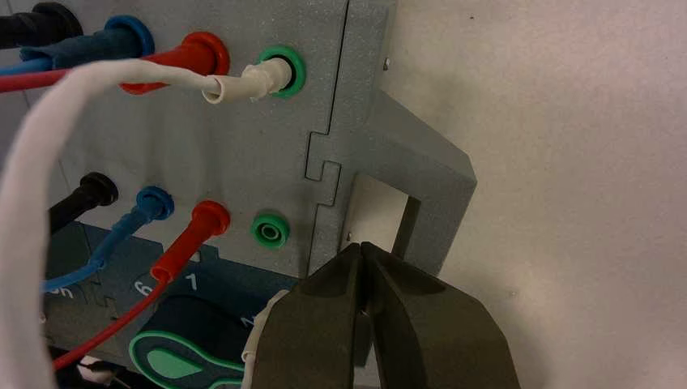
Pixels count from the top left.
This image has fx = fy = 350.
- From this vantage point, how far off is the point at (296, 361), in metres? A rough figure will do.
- Close to 0.07 metres.
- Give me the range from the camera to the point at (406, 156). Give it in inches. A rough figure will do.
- Somewhere near 4 inches.
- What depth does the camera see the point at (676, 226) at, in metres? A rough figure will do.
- About 0.20 metres.
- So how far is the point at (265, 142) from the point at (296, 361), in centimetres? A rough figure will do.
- Around 7 centimetres, point to point.
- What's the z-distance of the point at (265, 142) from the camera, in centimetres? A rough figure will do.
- Roughly 11 centimetres.
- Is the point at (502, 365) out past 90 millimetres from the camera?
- no
